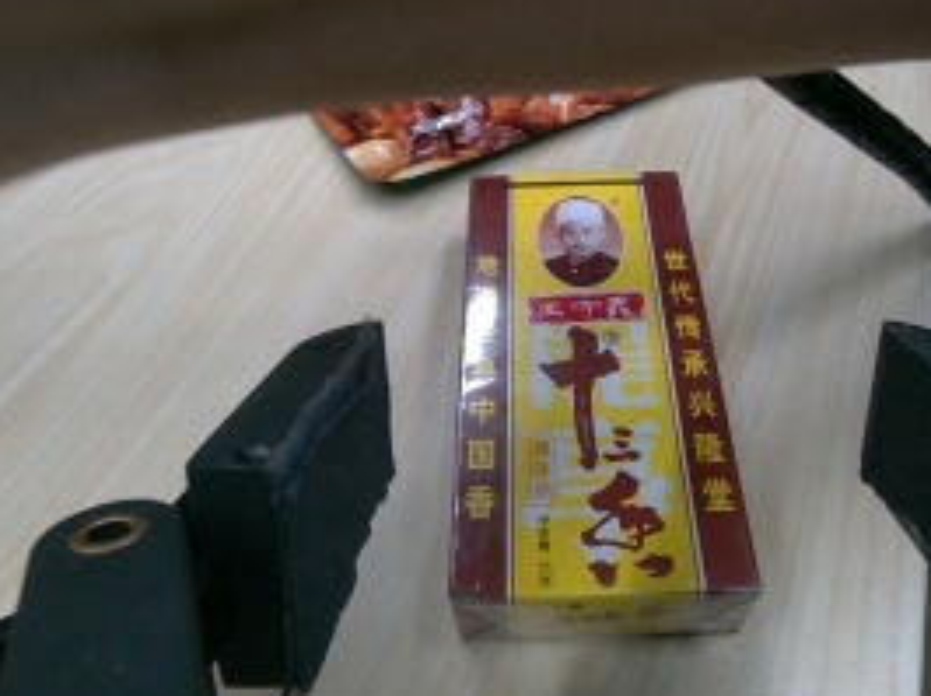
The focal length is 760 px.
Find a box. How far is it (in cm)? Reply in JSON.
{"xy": [603, 543], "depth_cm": 14.5}
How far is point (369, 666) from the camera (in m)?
0.154
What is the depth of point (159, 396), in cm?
19.4
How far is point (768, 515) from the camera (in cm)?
17.5
